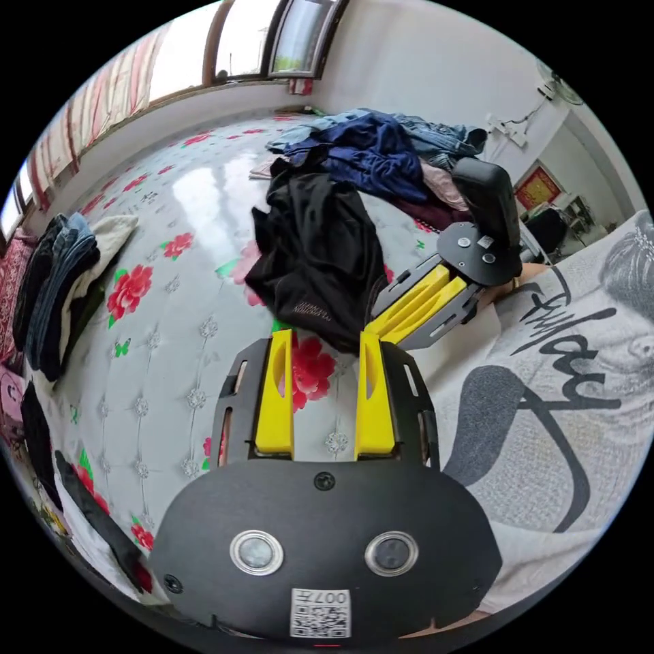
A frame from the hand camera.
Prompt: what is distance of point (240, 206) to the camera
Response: 0.475 meters

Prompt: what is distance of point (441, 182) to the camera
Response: 0.550 meters

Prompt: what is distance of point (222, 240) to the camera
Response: 0.414 meters

